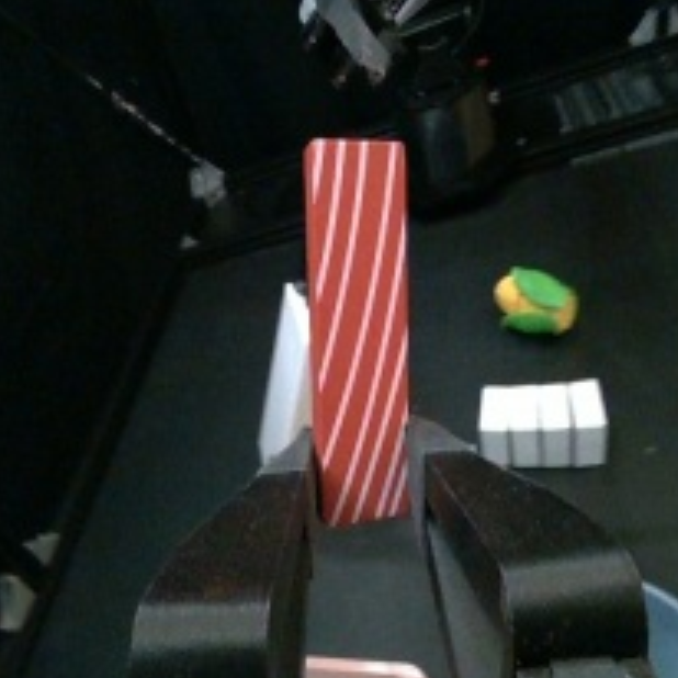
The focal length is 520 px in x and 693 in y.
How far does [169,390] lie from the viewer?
0.649 metres

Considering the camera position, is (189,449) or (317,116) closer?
(189,449)

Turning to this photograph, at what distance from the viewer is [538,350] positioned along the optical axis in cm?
48.2

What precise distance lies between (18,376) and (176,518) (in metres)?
0.199

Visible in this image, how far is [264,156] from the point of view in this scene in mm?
942

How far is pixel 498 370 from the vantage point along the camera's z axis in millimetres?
484

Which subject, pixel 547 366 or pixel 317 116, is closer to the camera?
pixel 547 366

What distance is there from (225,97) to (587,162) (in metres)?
0.584

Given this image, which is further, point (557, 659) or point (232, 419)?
point (232, 419)

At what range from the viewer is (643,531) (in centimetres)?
35.3

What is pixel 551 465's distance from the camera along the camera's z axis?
1.327 ft

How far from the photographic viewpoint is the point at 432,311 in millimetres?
567

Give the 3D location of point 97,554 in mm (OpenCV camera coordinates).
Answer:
(-244, 163, 517)

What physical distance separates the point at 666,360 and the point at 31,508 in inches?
24.12

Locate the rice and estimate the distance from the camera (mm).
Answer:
(544, 422), 392 mm

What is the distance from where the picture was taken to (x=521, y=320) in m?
0.475

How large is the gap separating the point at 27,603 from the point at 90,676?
0.107 meters

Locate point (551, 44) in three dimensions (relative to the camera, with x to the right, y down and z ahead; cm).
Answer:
(30.1, -31.4, 73.3)

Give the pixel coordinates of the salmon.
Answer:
(357, 287)
